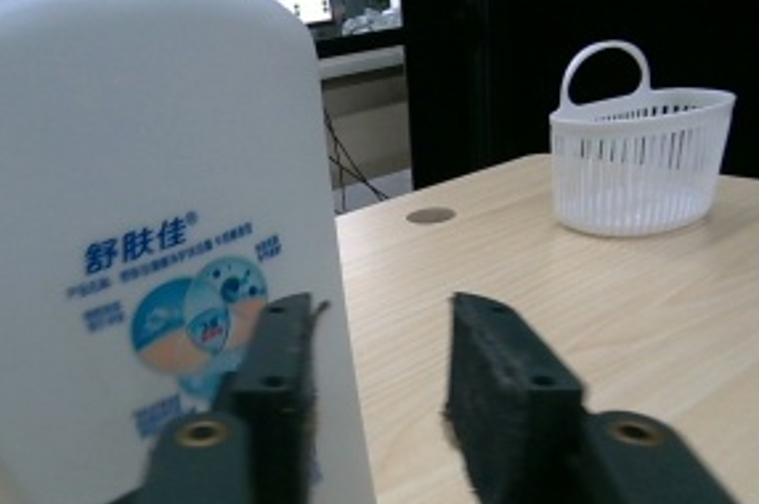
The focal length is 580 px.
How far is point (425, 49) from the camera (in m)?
1.447
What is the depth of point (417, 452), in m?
0.277
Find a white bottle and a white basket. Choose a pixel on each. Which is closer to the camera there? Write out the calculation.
White bottle: pixel (49, 136), depth ≈ 9.0 cm
White basket: pixel (640, 141), depth ≈ 41.2 cm
Depths: 9.0 < 41.2
Answer: white bottle
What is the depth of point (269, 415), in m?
0.075
